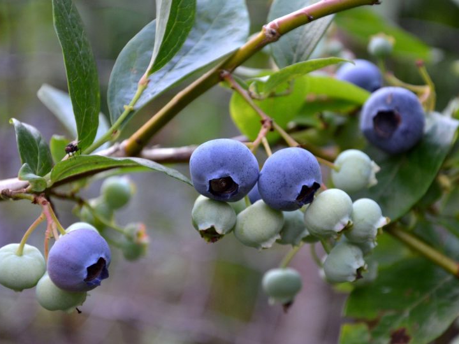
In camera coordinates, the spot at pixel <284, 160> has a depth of 6.7 inches.
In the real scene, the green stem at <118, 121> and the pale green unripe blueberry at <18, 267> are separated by 1.5 inches, point to point.
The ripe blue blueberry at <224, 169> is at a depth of 6.5 inches.
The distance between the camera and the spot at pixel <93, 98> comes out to 7.2 inches.
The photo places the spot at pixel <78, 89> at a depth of 7.1 inches.
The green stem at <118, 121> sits 7.4 inches from the camera.
